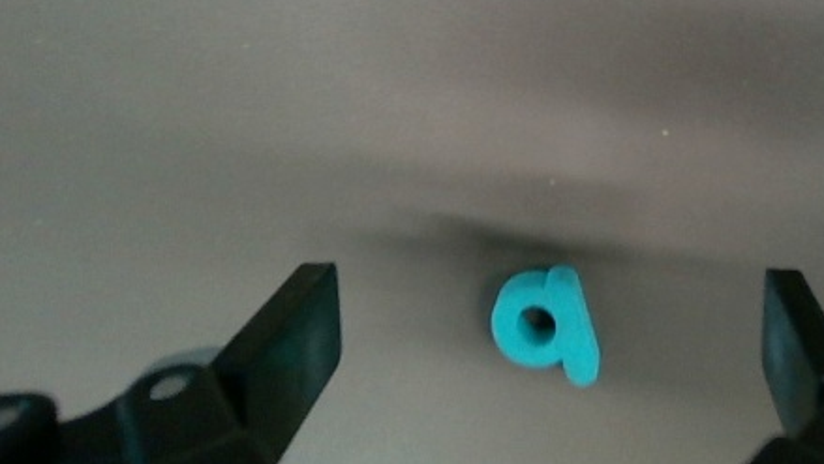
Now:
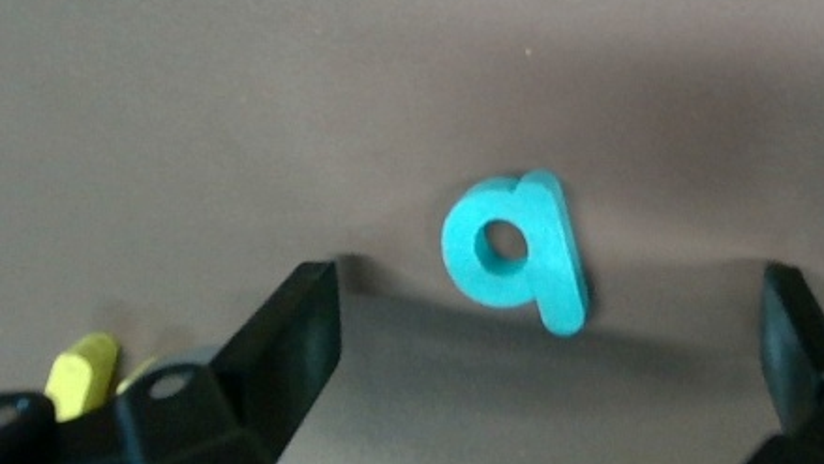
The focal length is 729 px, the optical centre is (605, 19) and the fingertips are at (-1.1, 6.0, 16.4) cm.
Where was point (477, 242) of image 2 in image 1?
[517, 322]
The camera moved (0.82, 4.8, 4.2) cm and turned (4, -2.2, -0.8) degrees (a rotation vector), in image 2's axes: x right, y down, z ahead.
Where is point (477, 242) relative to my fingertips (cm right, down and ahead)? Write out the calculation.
In image 1: (517, 322)
Lens distortion: small
Without the rotation = (517, 322) rotated by (-4, 2.2, 0.8) degrees = (538, 381)
Shift in y = 381 - 242 = 139 px
Pixels from centre = 381 - 19 = 362 px
Depth = (focal length · move down - pixels from centre · move ahead) / shift = (729 · 4.8 - 362 · 4.2) / 139 = (3499.2 - 1520.4) / 139 = 1978.8 / 139 = 14.2 cm
Right of the camera = (x - centre x) · depth / focal length = (477 - 605) · 14.2 / 729 = -2.5 cm
Down from the camera = (y - centre y) · depth / focal length = (242 - 19) · 14.2 / 729 = 4.3 cm
Offset = (right, down, depth) - fingertips = (-2.5, 4.3, 14.2) - (-1.1, 6.0, 16.4) = (-1.4, -1.7, -2.2) cm
Would closing now pinch that exact spot? no
